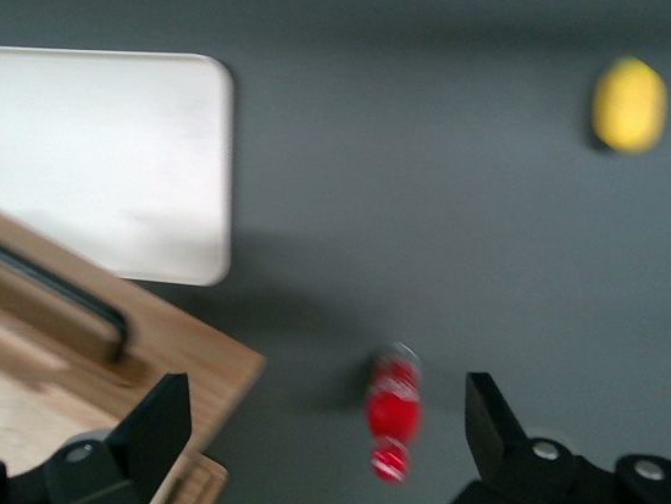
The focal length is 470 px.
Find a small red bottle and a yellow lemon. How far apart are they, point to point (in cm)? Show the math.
Small red bottle: pixel (393, 410), depth ≈ 44.2 cm
Yellow lemon: pixel (630, 98), depth ≈ 44.7 cm
Gap across the image ≈ 37.4 cm
Depth gap = 44.7 − 44.2 = 0.5 cm
Straight-line distance = √(gap across the image² + depth gap²) = √(37.4² + 0.5²) = 37.4 cm
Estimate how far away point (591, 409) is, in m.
0.558
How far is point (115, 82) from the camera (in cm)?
54.0
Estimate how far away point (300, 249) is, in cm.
55.6
